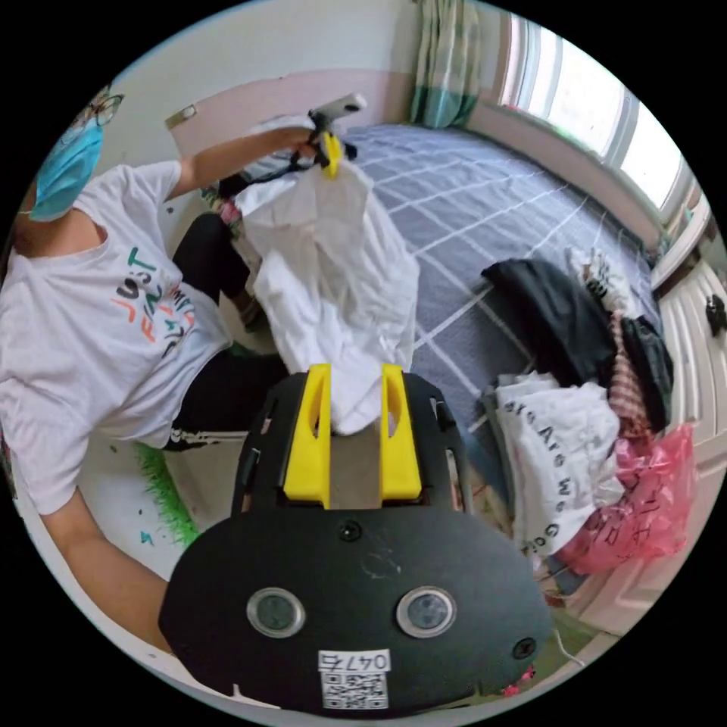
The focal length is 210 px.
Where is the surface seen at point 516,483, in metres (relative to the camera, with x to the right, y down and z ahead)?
(0.259, 0.197, 0.280)

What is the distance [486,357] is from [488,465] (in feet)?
0.733

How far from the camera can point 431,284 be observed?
0.483 m

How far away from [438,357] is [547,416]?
0.779ft

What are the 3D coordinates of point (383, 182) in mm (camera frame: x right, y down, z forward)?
(70, -750, 665)

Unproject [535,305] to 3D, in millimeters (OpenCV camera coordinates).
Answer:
(372, -137, 368)

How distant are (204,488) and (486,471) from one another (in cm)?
124.6

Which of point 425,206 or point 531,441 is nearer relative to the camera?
point 531,441

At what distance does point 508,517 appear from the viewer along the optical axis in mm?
313

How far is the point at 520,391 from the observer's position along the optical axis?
336 mm

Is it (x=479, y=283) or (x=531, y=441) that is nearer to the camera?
(x=531, y=441)

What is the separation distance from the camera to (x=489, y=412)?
0.369 m

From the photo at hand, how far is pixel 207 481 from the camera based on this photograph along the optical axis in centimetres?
82.6

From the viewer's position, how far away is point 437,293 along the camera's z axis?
47.4 centimetres

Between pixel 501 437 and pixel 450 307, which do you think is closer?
pixel 501 437

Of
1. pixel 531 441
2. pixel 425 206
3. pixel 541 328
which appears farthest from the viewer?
pixel 425 206

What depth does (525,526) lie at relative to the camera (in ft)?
0.799

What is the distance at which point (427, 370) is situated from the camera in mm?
414

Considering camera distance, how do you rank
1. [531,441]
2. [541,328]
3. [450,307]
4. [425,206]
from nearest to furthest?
[531,441]
[541,328]
[450,307]
[425,206]

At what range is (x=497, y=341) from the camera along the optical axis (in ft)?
1.413

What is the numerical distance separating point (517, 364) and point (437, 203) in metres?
0.632

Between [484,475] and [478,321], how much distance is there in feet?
1.095

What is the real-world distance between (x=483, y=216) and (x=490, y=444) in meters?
0.767
